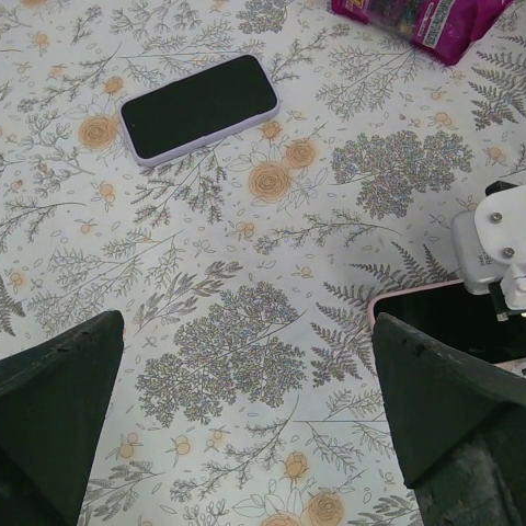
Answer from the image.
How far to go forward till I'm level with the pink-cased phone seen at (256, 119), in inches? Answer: ~12 inches
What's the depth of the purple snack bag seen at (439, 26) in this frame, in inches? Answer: ~15 inches
